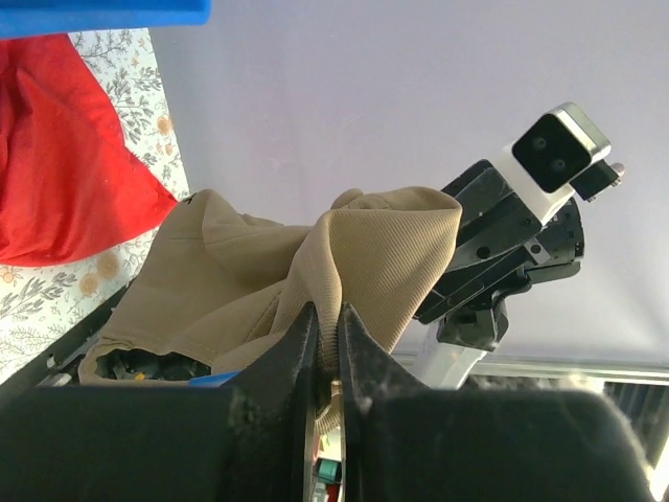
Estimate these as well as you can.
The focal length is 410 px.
Q1. Which one's further back, pixel 532,63 or pixel 328,264?
A1. pixel 532,63

Q2. Which is closest to the camera between pixel 139,324 and the tan fabric @ 355,261?
A2. tan fabric @ 355,261

Q3. In this image, is pixel 606,251 over 400 millimetres away from the camera? (yes/no)
A3. Yes

Q4. Distance of pixel 87,182 from the lens, in mm? Leave out the unit.
A4. 470

Q5. distance camera pixel 275,380
Report lengths in mm. Leave out the unit.
A5. 79

Q6. Checking: how far is pixel 139,324 from pixel 87,182, in mm? Leave out the unit.
A6. 377

